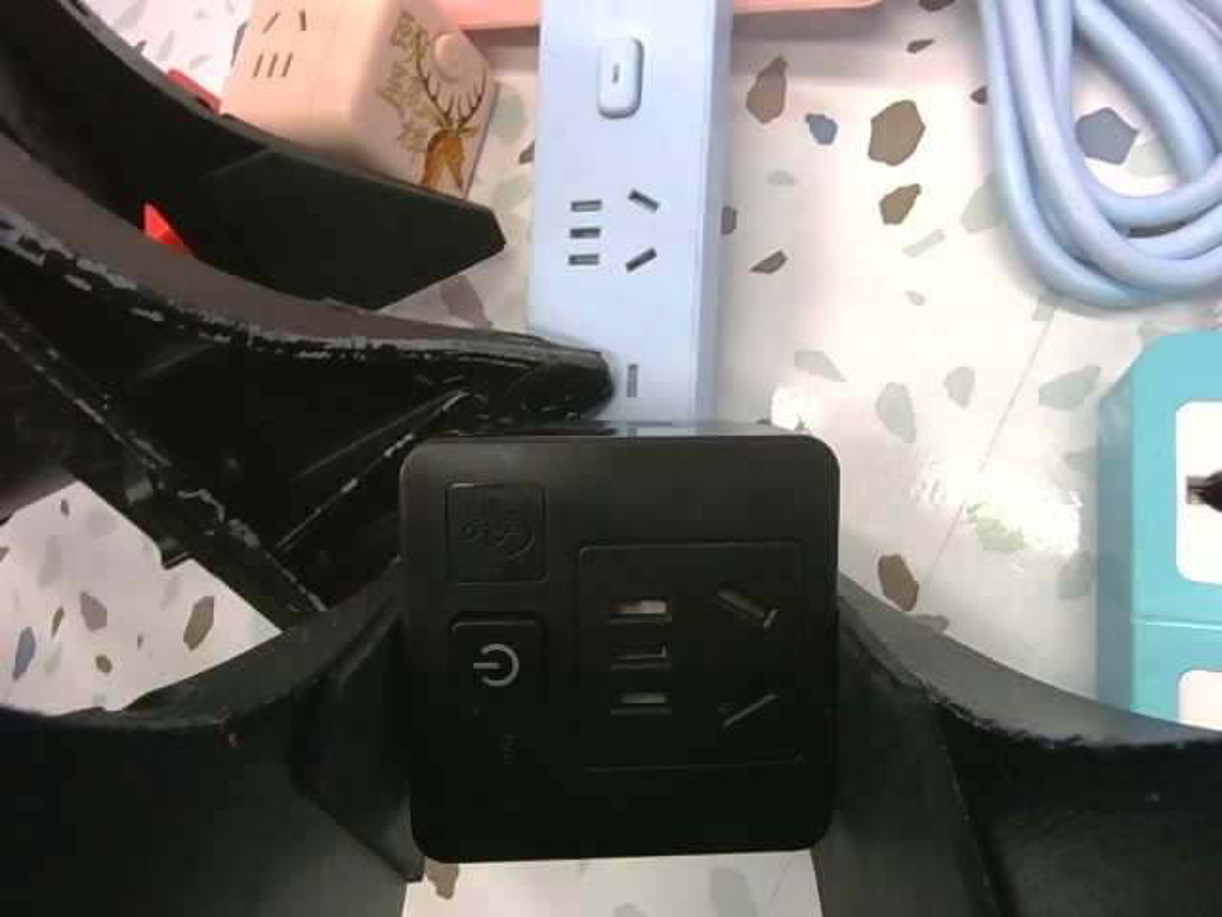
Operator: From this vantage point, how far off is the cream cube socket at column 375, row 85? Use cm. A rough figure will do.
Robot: 21 cm
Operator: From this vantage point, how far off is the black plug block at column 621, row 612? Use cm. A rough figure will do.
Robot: 10 cm
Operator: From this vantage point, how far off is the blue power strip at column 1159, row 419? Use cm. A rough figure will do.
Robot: 14 cm
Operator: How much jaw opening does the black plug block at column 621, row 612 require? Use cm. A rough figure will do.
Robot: 6 cm
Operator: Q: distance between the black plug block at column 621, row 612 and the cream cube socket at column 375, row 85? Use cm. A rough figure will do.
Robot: 18 cm
